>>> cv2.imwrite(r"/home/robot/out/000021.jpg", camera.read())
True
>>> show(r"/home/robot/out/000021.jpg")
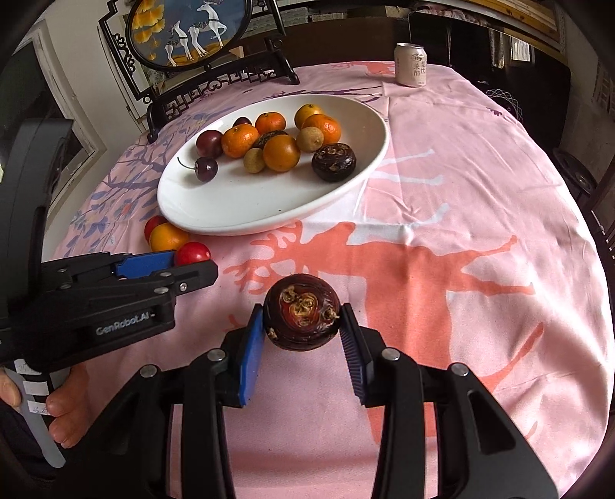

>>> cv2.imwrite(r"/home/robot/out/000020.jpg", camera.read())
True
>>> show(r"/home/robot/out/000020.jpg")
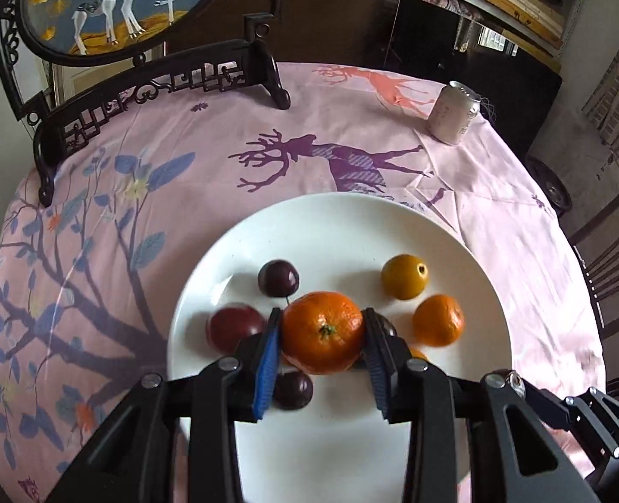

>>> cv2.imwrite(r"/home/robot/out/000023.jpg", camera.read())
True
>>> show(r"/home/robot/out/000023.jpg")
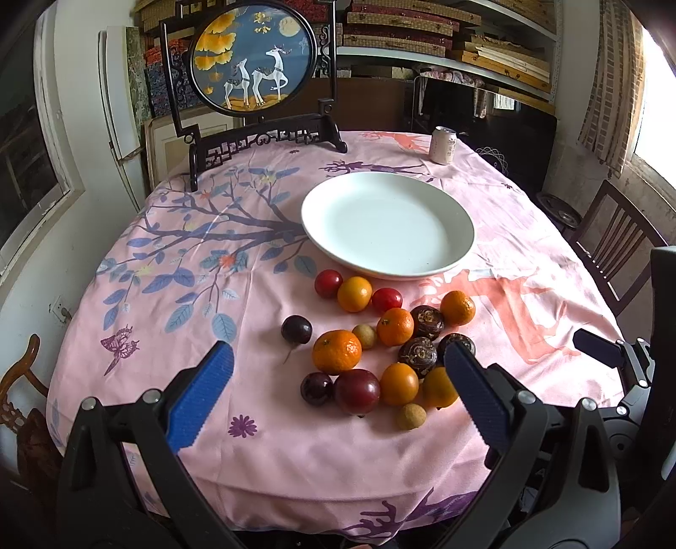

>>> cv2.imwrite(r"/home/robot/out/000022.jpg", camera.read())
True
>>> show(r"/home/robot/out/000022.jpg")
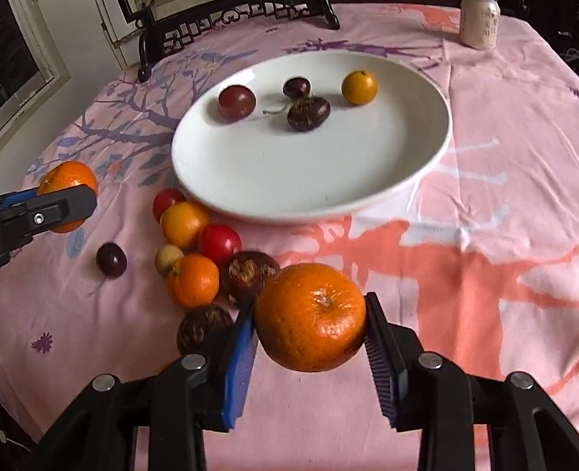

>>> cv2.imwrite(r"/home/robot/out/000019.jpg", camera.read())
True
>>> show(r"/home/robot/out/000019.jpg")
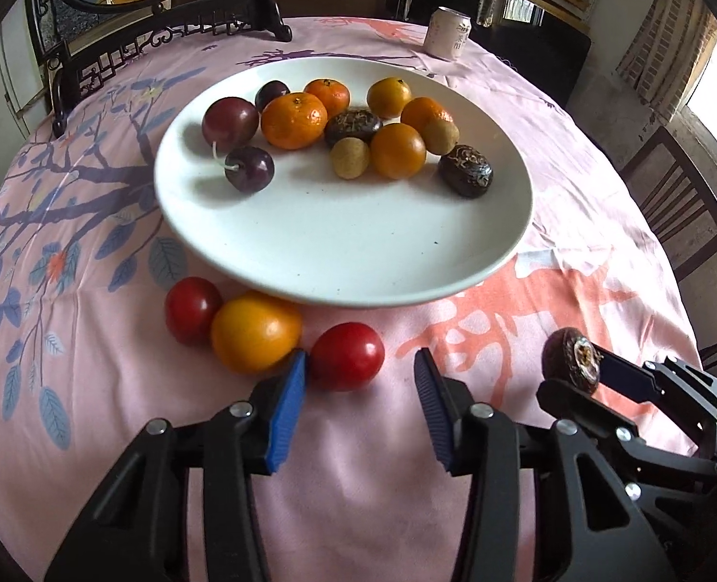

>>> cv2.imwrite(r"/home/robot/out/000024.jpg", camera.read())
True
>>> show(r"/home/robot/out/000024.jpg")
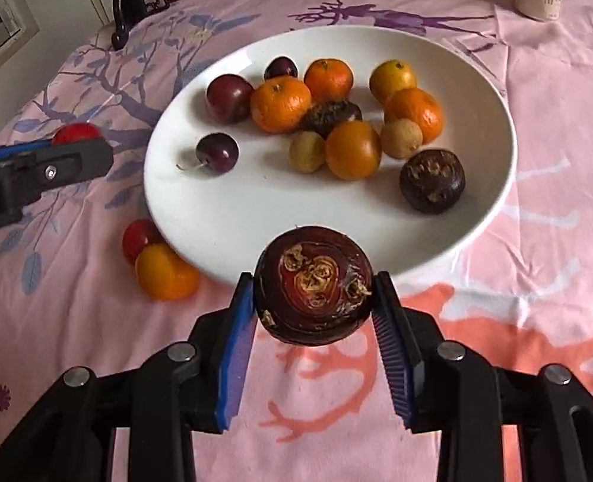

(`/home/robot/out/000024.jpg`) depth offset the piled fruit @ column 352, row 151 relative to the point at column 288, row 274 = 0.10 meters.
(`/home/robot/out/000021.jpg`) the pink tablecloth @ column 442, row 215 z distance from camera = 0.17 meters.
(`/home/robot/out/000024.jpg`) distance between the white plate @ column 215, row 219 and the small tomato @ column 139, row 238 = 0.05 meters.
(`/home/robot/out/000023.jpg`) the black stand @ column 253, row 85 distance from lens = 0.46 meters.
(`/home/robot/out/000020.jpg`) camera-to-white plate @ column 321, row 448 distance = 0.14 meters.
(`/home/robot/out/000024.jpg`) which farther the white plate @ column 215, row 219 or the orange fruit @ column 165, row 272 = The white plate.
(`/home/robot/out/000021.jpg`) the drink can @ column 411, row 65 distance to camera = 0.30 meters.
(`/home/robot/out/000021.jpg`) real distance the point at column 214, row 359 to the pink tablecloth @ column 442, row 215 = 0.18 meters.
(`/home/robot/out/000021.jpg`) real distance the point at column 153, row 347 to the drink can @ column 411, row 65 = 0.55 meters.
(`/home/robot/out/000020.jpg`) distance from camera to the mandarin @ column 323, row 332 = 0.11 meters.
